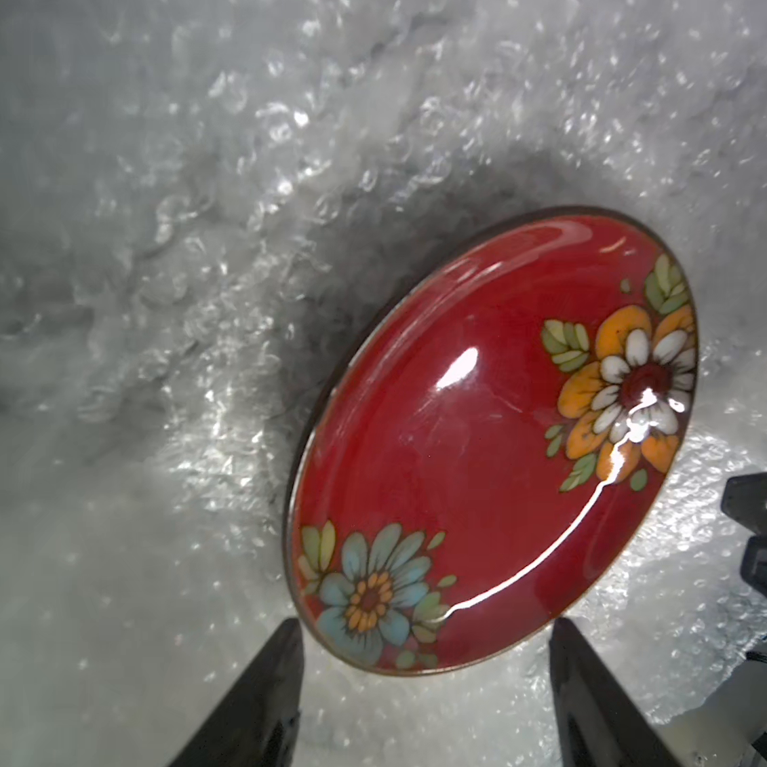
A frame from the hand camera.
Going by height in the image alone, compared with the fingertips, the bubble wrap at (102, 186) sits higher.
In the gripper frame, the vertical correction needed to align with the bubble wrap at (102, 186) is 0.080 metres up.
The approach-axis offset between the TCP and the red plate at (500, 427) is 0.066 metres.
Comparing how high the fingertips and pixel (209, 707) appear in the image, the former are higher.
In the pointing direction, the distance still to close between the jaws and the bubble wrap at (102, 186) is 0.033 metres.
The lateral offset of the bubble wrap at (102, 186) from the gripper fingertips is 0.061 metres to the left.
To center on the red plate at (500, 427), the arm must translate right.
